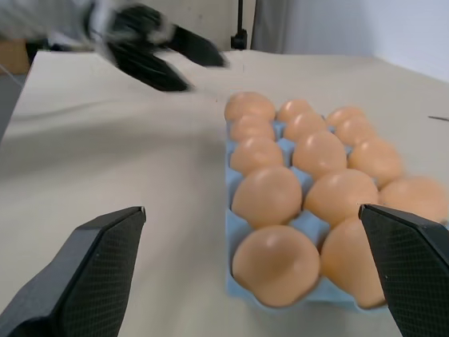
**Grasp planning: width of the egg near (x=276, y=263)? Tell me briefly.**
3.9 centimeters or so.

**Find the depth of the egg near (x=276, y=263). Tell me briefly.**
14.7 centimeters.

